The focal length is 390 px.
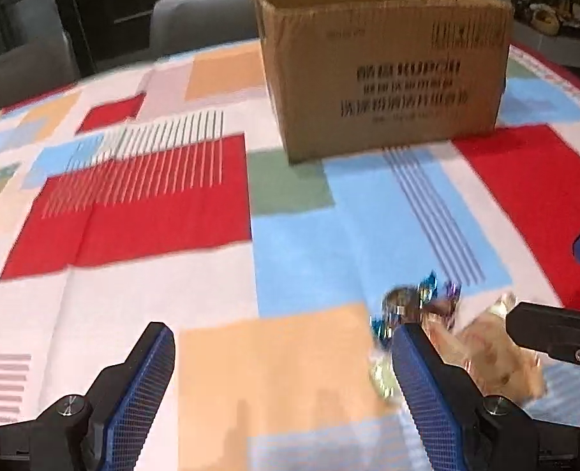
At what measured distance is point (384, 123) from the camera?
0.35 m

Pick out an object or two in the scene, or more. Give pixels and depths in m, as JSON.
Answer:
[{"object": "packet", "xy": [499, 355], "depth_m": 0.185}, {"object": "patchwork tablecloth", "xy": [135, 202], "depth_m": 0.359}, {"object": "open cardboard box", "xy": [384, 68], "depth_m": 0.309}]

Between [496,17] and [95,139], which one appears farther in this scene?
[95,139]

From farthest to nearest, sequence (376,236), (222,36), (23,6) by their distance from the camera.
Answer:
(23,6) > (222,36) > (376,236)

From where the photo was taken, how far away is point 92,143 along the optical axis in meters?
0.46

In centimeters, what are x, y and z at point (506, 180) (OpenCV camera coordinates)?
(20.5, -5.2, 33.0)

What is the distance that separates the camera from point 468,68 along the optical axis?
31.6 centimetres

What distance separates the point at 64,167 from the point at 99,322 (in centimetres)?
26.2

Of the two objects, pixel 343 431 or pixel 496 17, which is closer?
pixel 343 431

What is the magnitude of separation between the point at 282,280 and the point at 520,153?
0.946 ft

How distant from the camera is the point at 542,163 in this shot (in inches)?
13.53

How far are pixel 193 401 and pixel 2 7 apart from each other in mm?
1805

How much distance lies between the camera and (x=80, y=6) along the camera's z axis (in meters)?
2.59

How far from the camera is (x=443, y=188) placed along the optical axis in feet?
1.08

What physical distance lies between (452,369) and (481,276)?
0.19 meters

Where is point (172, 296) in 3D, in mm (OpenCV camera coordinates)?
(-85, 44, 274)

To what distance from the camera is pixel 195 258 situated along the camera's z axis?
29.8cm

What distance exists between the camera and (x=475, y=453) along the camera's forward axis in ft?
0.21
